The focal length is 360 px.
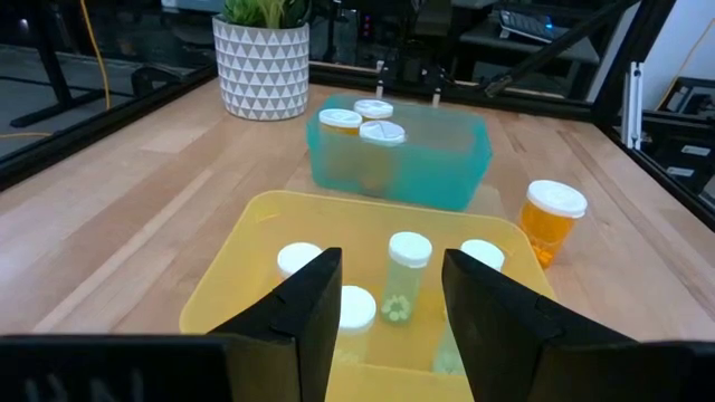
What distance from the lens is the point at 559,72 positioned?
0.95 metres

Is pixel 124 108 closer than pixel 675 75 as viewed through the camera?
Yes

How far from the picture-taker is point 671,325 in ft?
0.91

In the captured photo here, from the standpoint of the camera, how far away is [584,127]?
2.156 ft

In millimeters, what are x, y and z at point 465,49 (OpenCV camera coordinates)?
(291, -432, 999)

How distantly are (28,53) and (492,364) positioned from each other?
15.621 feet

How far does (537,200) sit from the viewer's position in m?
0.29

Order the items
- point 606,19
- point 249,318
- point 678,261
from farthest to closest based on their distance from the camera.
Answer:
point 606,19
point 678,261
point 249,318

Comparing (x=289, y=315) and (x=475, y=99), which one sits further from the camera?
(x=475, y=99)

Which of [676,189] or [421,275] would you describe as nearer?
[421,275]

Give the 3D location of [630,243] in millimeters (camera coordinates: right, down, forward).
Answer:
(274, 39, 363)

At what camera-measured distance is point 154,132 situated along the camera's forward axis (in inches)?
18.48

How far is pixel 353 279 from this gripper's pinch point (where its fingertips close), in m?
0.18

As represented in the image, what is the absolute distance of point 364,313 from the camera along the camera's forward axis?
18.3 centimetres

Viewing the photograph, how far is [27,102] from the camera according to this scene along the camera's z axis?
2.62 metres

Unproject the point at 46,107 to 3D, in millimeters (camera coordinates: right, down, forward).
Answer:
(-2269, -706, 2583)

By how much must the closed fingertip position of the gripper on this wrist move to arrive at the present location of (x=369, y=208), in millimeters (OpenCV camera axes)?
(-4, -17, 148)

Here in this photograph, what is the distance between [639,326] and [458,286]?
0.27 meters

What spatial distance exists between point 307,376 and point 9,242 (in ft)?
1.13

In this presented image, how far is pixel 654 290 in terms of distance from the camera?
30.9 centimetres

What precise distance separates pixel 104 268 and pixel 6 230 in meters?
0.10

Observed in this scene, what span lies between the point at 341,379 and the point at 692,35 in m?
2.61

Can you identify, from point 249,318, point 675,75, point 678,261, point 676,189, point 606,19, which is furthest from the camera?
point 675,75

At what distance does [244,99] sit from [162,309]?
348mm

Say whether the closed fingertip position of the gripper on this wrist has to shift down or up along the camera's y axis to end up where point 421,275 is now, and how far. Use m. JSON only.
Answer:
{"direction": "down", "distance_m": 0.026}

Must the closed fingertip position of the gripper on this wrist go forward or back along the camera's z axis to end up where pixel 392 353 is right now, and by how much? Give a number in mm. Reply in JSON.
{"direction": "forward", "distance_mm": 126}

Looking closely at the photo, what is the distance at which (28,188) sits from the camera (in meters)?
0.34
